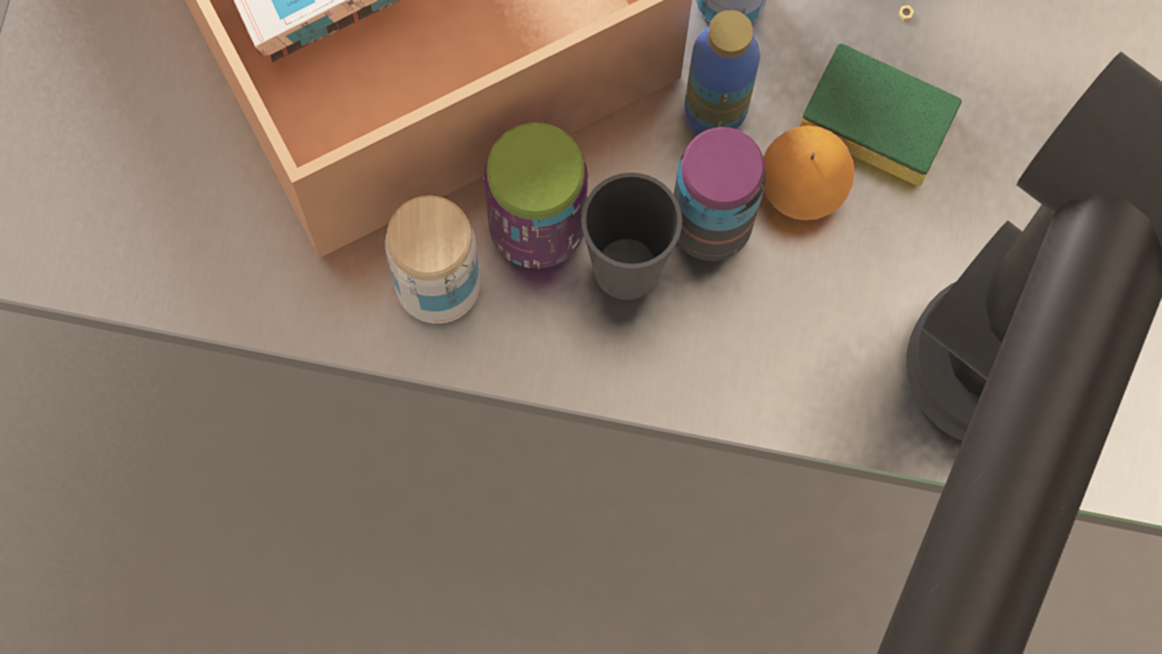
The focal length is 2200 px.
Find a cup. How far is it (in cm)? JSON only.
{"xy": [630, 232], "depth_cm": 159.0}
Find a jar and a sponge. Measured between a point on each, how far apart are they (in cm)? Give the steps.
Jar: pixel (536, 194), depth: about 148.2 cm
Sponge: pixel (881, 113), depth: about 159.9 cm
Gap across the image: about 25.8 cm
Depth gap = 159.9 - 148.2 = 11.7 cm
Distance = sqrt(gap across the image^2 + depth gap^2) = sqrt(25.8^2 + 11.7^2) = 28.3 cm
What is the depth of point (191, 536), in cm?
236.8
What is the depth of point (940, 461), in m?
1.565
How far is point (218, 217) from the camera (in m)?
1.607
